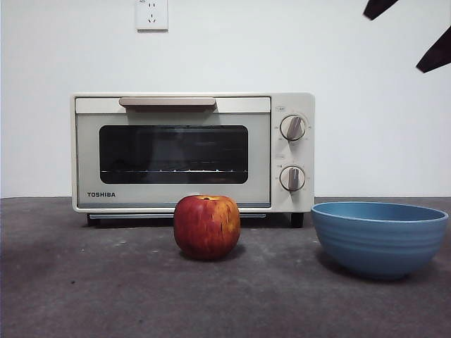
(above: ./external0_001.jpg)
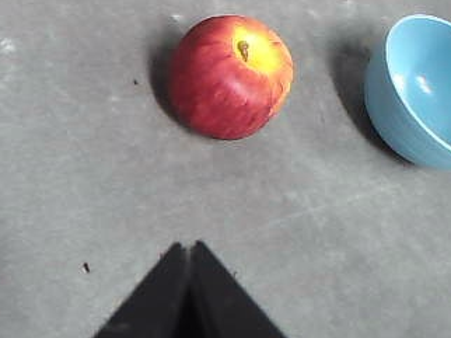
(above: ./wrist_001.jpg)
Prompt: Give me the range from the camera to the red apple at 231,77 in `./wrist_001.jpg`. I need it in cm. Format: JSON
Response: {"answer_cm": 36.3}

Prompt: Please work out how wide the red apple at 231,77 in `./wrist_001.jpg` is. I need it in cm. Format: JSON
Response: {"answer_cm": 7.1}

